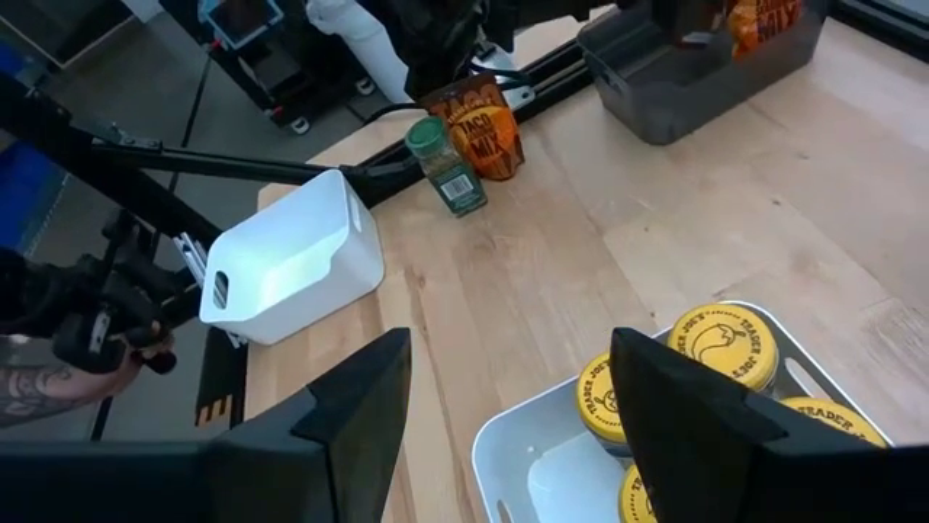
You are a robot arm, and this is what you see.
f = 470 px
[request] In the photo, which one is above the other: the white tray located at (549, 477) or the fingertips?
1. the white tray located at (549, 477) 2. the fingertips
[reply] 2.
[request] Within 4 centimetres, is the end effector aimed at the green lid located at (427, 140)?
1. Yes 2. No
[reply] 2.
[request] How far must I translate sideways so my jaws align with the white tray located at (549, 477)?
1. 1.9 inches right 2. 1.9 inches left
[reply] 1.
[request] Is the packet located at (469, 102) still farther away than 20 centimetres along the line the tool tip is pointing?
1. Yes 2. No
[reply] 1.
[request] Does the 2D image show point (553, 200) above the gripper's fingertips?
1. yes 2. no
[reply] 1.
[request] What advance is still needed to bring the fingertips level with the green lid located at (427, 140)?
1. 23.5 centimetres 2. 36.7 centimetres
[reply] 2.
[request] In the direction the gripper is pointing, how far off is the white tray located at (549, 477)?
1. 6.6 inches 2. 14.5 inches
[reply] 1.
